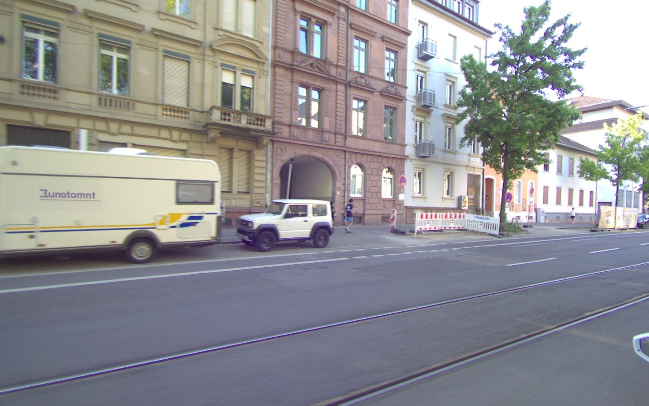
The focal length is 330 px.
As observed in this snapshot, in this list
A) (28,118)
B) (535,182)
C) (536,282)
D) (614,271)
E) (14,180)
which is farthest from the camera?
(535,182)

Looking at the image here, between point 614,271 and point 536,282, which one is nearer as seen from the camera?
point 536,282

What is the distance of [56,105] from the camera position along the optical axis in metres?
12.5

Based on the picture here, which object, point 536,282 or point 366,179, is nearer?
point 536,282

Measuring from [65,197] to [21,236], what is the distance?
1.17 m

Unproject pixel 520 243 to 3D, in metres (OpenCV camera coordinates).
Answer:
(8.29, 1.56, 14.25)

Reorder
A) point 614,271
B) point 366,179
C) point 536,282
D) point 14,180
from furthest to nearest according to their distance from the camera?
1. point 366,179
2. point 614,271
3. point 14,180
4. point 536,282

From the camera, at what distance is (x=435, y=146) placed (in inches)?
974

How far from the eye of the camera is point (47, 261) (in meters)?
8.51

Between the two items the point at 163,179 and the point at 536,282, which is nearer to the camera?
the point at 536,282

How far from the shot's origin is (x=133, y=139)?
1408 centimetres

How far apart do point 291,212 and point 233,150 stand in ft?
18.2

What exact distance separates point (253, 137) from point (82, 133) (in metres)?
7.00

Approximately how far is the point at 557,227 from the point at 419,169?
1180 centimetres

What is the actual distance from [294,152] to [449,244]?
921 cm

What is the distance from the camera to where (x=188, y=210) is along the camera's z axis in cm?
933

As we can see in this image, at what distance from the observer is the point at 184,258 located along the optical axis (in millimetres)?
9631

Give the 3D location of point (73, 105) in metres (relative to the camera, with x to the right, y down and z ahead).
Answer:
(-9.84, -3.72, 12.93)

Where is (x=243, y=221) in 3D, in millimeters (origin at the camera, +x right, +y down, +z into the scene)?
(-2938, 523, 11664)

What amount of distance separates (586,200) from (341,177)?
120ft

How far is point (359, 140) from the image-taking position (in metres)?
20.7

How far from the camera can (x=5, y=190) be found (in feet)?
24.0

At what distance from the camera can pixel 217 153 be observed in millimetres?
16148
